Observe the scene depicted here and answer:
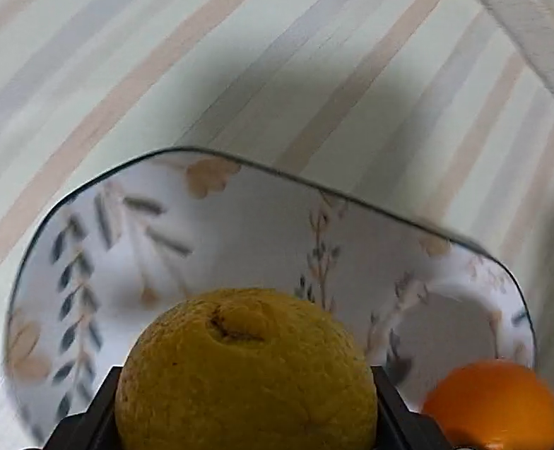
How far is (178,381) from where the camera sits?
80mm

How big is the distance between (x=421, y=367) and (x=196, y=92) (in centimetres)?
18.2

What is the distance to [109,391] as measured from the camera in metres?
0.097

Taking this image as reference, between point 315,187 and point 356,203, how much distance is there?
2.0 cm

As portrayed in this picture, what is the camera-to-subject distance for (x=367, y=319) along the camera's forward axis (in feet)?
0.683

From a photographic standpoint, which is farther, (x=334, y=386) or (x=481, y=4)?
(x=481, y=4)

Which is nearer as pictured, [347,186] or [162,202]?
[162,202]

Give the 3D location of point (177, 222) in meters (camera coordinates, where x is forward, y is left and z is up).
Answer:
(0.180, 0.042, 0.001)

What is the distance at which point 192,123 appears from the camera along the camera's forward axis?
0.645 ft

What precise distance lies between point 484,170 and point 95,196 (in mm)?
223

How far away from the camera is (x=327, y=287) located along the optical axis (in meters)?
0.202

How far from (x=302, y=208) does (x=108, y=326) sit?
0.098 meters

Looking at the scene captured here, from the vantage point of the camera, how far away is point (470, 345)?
8.90 inches

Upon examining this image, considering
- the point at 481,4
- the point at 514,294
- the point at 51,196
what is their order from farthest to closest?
the point at 481,4 > the point at 514,294 > the point at 51,196

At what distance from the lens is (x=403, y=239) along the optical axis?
0.201 meters

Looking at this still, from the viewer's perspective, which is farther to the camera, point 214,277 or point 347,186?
point 347,186

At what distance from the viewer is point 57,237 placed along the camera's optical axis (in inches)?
5.94

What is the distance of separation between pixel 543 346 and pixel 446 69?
202 mm

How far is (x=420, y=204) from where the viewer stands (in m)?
0.232

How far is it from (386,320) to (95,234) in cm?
14.4

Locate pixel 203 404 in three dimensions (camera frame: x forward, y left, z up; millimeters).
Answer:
(76, 14, -34)

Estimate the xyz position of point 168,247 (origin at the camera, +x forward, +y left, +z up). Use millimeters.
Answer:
(180, 46, -9)

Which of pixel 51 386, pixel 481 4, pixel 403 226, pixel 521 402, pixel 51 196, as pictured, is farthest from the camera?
pixel 481 4
